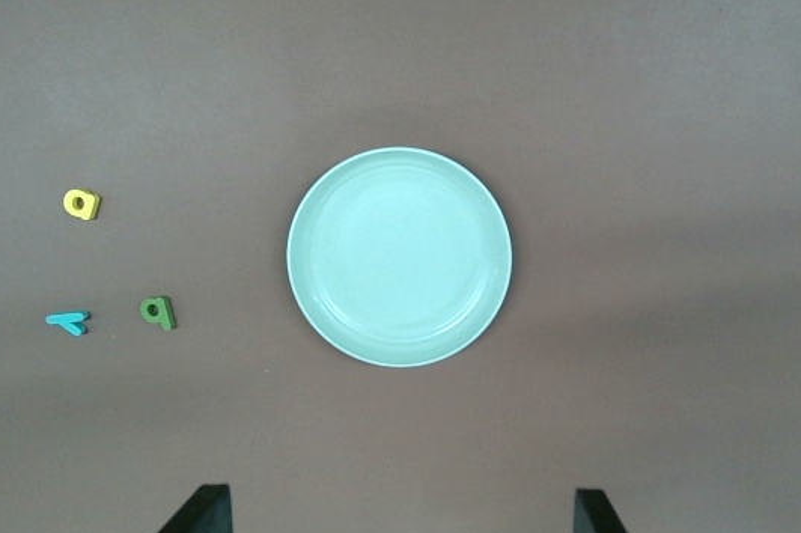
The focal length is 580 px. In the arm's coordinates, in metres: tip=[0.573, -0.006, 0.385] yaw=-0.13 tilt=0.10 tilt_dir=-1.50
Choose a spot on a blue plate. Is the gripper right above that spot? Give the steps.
Blue plate: pixel (401, 253)
Where the gripper would land: (421, 264)
Error right in the picture ≈ -0.019 m
Error up in the picture ≈ 0.011 m
Picture right, in the arm's axes = (cos(yaw), sin(yaw)) = (cos(-0.13), sin(-0.13)) = (0.992, -0.130)
Picture up, in the arm's axes = (-sin(yaw), cos(yaw)) = (0.130, 0.992)
Move = error right * picture right + error up * picture up = -0.019 * (0.992, -0.130) + 0.011 * (0.130, 0.992) = (-0.017, 0.013) m
Goal = tip + move = (0.573, -0.006) + (-0.017, 0.013) = (0.556, 0.007) m
Distance to move = sqrt((-0.017)^2 + 0.013^2) = 0.021 m
Lined up (within 0.02 m)? 0.021 >= 0.02, so no
